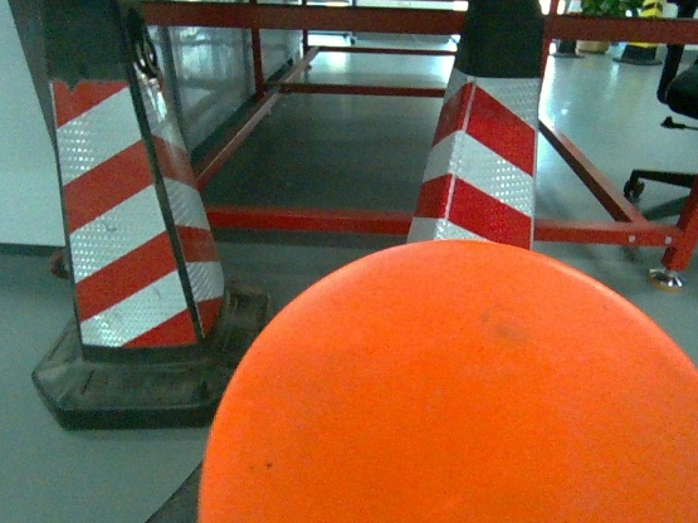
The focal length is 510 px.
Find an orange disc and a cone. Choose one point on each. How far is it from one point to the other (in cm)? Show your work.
Orange disc: pixel (457, 400), depth: about 6.9 cm
Cone: pixel (147, 356), depth: about 81.3 cm
Offset in the image plane: about 38.5 cm
Depth offset = 81.3 - 6.9 = 74.4 cm
Distance = sqrt(offset in the image plane^2 + depth offset^2) = sqrt(38.5^2 + 74.4^2) = 83.8 cm
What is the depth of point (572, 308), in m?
0.078
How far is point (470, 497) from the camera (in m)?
0.062
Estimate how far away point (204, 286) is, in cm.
83.8
